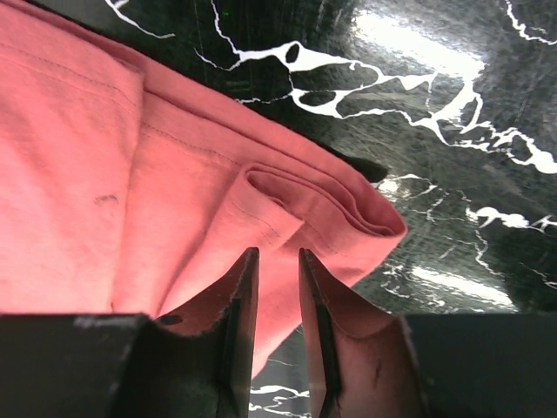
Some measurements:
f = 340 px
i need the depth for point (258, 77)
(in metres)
I'd estimate 0.135 m.
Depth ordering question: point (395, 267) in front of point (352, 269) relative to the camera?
No.
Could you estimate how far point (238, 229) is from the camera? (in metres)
The camera is 0.163 m from point (238, 229).
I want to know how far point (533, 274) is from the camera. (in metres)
Depth: 0.197 m.
